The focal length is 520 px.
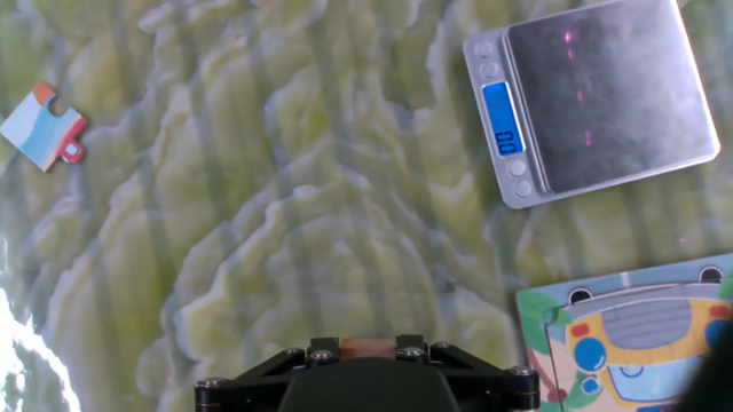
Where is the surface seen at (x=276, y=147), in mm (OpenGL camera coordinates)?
(-58, 40, -315)

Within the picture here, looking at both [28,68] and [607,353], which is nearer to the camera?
[607,353]

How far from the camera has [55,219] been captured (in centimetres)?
31.5

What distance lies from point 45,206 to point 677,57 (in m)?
0.385

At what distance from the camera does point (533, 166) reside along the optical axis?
30.1cm

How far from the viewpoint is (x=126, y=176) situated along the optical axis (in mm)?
316

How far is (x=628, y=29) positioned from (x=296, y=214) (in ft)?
0.730

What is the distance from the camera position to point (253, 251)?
12.27 inches

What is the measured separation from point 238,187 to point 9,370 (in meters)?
0.176

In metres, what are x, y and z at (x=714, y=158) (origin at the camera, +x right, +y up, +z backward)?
(0.204, 0.033, -0.309)

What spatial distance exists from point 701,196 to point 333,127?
0.223 m

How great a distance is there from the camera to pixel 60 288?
0.313m

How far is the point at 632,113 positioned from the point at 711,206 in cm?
7.5

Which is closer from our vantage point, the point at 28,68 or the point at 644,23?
the point at 644,23

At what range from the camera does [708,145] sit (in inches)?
11.66

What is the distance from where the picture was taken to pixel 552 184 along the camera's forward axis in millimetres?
299

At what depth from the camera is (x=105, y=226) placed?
1.032ft

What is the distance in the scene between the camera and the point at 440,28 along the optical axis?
318 millimetres

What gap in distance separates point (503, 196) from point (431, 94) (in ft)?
0.249

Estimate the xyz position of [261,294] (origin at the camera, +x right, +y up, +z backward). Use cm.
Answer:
(-6.6, -4.9, -31.0)
